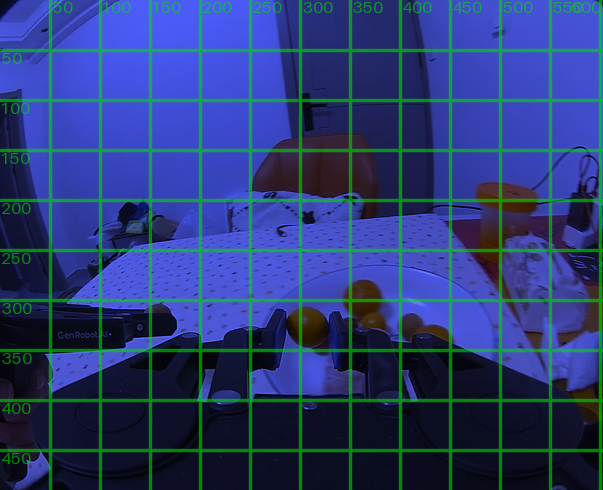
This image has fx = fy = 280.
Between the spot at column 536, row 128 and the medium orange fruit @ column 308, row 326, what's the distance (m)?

0.989 meters.

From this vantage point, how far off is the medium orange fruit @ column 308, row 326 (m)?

0.131 meters.

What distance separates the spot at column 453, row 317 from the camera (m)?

0.245 meters.

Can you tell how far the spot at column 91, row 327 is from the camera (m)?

0.117 meters.

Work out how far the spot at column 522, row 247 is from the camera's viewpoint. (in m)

0.266 meters.

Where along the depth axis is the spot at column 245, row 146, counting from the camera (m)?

1.665 meters.

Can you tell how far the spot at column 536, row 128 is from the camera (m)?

0.631 meters.

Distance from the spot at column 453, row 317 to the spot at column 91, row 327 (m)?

0.292 meters.

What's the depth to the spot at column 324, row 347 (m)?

0.252 meters.

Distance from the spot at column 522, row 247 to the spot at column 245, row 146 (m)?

1.677 meters.

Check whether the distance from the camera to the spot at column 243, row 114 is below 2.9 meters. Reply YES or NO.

YES.

